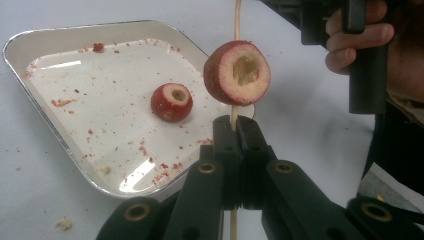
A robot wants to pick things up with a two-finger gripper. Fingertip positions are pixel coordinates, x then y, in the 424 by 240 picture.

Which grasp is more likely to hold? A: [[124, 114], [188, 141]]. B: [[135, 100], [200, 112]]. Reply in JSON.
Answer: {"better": "B", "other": "misses"}

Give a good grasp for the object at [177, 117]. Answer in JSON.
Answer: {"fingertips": [[141, 94], [197, 123]]}

